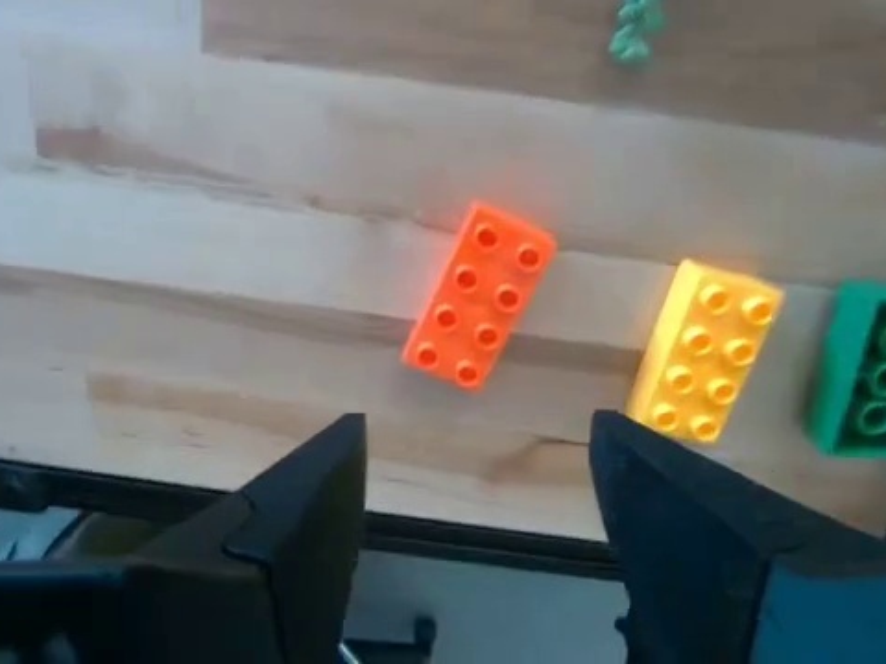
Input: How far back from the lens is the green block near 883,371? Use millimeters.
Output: 218 millimeters
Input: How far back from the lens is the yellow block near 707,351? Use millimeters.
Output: 213 millimeters
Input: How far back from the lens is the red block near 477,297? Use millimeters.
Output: 216 millimeters
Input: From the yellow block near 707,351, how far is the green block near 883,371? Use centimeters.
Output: 6.8 centimeters
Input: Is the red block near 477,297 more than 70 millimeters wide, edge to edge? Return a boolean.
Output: false
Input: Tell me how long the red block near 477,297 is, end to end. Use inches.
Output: 2.6 inches
